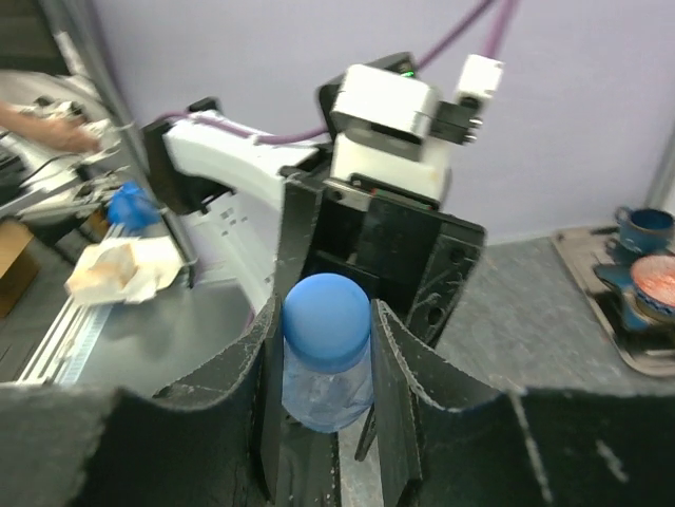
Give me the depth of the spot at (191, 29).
64.3 centimeters

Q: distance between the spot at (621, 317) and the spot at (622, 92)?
40.8 centimeters

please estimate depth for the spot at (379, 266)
22.6 centimeters

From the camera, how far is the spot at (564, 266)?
78.5 centimeters

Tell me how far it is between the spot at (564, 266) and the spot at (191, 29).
77.9 centimeters

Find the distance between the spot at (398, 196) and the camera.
20.9 centimeters

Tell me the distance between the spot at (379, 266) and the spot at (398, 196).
4.0 centimeters

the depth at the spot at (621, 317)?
64.9 centimeters

